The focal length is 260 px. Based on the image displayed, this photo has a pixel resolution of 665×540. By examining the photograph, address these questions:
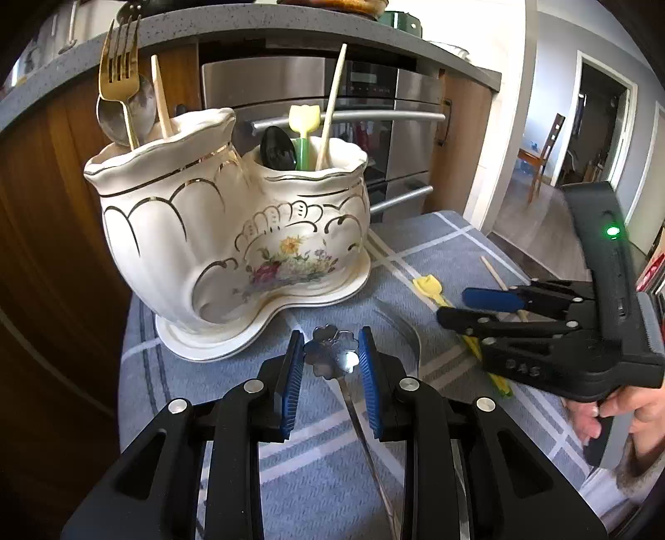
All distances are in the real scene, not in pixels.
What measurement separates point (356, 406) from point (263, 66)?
1.375 feet

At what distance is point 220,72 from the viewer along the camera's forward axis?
0.783ft

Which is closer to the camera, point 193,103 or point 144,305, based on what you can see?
point 144,305

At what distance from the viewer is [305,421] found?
144 mm

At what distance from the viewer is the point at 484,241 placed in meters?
0.293

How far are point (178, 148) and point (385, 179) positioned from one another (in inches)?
22.89

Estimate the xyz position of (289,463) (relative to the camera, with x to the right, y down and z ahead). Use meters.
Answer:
(-0.027, 0.115, 0.123)

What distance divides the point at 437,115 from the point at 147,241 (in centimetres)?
64.7

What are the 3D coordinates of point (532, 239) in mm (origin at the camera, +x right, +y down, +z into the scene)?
(1278, -225, 1265)

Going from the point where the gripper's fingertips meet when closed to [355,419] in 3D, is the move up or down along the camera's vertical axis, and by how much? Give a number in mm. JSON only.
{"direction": "down", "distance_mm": 59}

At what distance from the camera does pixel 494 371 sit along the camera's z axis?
0.367 feet

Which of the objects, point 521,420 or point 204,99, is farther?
point 204,99

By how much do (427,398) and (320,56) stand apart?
470 millimetres

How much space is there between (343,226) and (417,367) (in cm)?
11.6

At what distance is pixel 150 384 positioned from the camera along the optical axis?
0.148 meters

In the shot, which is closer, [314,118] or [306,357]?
[306,357]

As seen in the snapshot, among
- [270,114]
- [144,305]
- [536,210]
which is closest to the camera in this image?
[144,305]

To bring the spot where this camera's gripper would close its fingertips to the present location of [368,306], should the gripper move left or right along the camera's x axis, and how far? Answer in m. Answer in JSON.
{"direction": "right", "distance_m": 0.031}

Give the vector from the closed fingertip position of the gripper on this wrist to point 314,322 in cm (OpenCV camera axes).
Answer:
(-1.5, 0.3, 7.1)

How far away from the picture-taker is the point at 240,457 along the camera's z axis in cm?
4.9

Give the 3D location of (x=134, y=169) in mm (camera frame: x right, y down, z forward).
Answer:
(-76, -40, 70)

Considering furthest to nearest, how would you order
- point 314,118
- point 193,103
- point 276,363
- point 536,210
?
1. point 536,210
2. point 193,103
3. point 314,118
4. point 276,363

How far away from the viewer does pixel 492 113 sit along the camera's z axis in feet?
2.406

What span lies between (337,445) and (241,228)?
13.8cm

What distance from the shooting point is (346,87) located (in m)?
0.373

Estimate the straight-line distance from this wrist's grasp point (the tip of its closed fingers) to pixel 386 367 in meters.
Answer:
0.041

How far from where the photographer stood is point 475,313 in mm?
164
